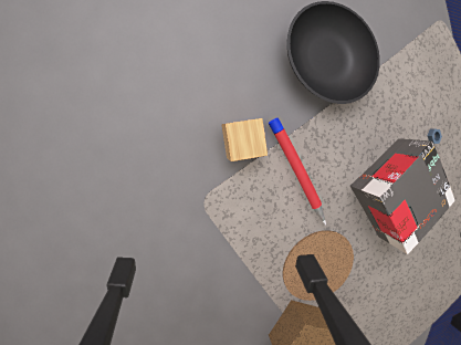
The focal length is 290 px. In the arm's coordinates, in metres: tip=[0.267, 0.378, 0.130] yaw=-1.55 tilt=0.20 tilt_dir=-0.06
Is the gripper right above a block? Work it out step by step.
Block: at (244, 139)
Spot straight below the gripper: (203, 191)
Error right in the image ~ 0.036 m
Error up in the image ~ 0.054 m
Image right, in the arm's axes = (cos(yaw), sin(yaw)) = (cos(-1.55), sin(-1.55)) = (0.021, -1.000)
Image up, in the arm's axes = (-sin(yaw), cos(yaw)) = (1.000, 0.021)
Move = error right * image right + error up * image up = 0.036 * (0.021, -1.000) + 0.054 * (1.000, 0.021) = (0.055, -0.035) m
Goal = tip + move = (0.267, 0.378) + (0.055, -0.035) = (0.322, 0.343) m
Length of the move = sqrt(0.055**2 + (-0.035)**2) = 0.065 m
Lined up (within 0.02 m)? 0.065 >= 0.02, so no
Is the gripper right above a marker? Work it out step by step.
Marker: at (297, 167)
Spot straight below the gripper: (203, 191)
Error right in the image ~ 0.098 m
Error up in the image ~ 0.025 m
Image right, in the arm's axes = (cos(yaw), sin(yaw)) = (cos(-1.55), sin(-1.55)) = (0.021, -1.000)
Image up, in the arm's axes = (-sin(yaw), cos(yaw)) = (1.000, 0.021)
Move = error right * image right + error up * image up = 0.098 * (0.021, -1.000) + 0.025 * (1.000, 0.021) = (0.027, -0.097) m
Goal = tip + move = (0.267, 0.378) + (0.027, -0.097) = (0.294, 0.281) m
Length of the move = sqrt(0.027**2 + (-0.097)**2) = 0.101 m
Lined up (within 0.02 m)? 0.101 >= 0.02, so no
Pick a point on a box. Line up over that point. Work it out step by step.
Box: at (304, 337)
Spot straight below the gripper: (203, 191)
Error right in the image ~ 0.111 m
Error up in the image ~ -0.162 m
Image right, in the arm's axes = (cos(yaw), sin(yaw)) = (cos(-1.55), sin(-1.55)) = (0.021, -1.000)
Image up, in the arm's axes = (-sin(yaw), cos(yaw)) = (1.000, 0.021)
Move = error right * image right + error up * image up = 0.111 * (0.021, -1.000) + (-0.162) * (1.000, 0.021) = (-0.160, -0.114) m
Goal = tip + move = (0.267, 0.378) + (-0.160, -0.114) = (0.107, 0.264) m
Length of the move = sqrt((-0.160)**2 + (-0.114)**2) = 0.196 m
Already lined up (within 0.02 m)? 0.196 >= 0.02, so no
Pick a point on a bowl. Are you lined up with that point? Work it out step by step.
Bowl: at (333, 52)
Spot straight below the gripper: (203, 191)
Error right in the image ~ 0.145 m
Error up in the image ~ 0.153 m
Image right, in the arm's axes = (cos(yaw), sin(yaw)) = (cos(-1.55), sin(-1.55)) = (0.021, -1.000)
Image up, in the arm's axes = (-sin(yaw), cos(yaw)) = (1.000, 0.021)
Move = error right * image right + error up * image up = 0.145 * (0.021, -1.000) + 0.153 * (1.000, 0.021) = (0.156, -0.142) m
Goal = tip + move = (0.267, 0.378) + (0.156, -0.142) = (0.423, 0.236) m
Length of the move = sqrt(0.156**2 + (-0.142)**2) = 0.211 m
Lined up (within 0.02 m)? 0.211 >= 0.02, so no
